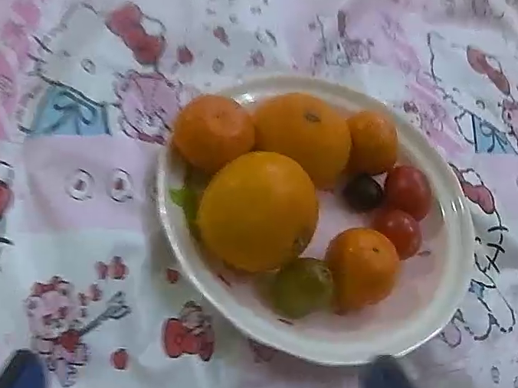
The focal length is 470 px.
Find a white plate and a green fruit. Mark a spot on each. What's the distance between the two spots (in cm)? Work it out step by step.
White plate: pixel (431, 283), depth ≈ 26.1 cm
Green fruit: pixel (299, 290), depth ≈ 24.1 cm
Difference across the image ≈ 8.8 cm
Depth difference = 26.1 − 24.1 = 2.0 cm
Total distance = √(difference across the image² + depth difference²) = √(8.8² + 2.0²) = 9.0 cm
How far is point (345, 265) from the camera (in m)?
0.241
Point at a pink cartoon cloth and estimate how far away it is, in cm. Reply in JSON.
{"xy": [14, 24], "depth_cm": 29.6}
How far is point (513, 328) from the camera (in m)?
0.257
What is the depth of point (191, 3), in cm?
34.0
